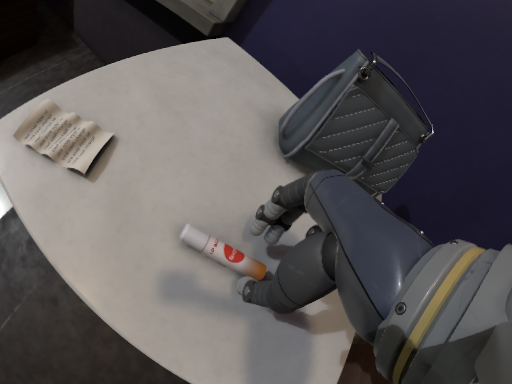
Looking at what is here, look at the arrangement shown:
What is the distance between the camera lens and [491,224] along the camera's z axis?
1.360ft

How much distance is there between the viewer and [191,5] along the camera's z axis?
16.67 inches

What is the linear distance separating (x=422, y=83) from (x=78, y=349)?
1.053 meters

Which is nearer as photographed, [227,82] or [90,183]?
[90,183]

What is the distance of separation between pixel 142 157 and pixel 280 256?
18.1cm

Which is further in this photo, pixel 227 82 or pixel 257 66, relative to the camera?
pixel 257 66

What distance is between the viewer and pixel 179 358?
147 mm

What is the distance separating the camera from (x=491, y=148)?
332 millimetres

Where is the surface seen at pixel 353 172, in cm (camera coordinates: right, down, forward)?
(14.3, -2.9, 31.5)

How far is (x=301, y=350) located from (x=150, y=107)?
1.069 ft

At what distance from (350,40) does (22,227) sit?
97.7 centimetres

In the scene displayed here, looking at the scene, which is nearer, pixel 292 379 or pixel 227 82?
pixel 292 379

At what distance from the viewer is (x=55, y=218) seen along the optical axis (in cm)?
13.9

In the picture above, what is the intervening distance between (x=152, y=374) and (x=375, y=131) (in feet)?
2.508

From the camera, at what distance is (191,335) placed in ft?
0.531

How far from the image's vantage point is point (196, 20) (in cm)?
44.2

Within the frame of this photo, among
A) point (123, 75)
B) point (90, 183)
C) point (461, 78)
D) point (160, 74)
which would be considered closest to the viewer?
point (90, 183)

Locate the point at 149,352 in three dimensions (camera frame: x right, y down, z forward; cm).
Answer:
(-8.5, 12.7, 13.7)

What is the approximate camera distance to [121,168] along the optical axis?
19.2cm

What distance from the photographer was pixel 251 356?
0.583 ft

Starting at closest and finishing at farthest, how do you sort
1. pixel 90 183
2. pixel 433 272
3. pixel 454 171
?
pixel 433 272 → pixel 90 183 → pixel 454 171

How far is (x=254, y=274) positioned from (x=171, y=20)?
2.415ft

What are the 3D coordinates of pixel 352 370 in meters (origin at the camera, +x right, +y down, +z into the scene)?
(0.244, 0.451, 0.419)
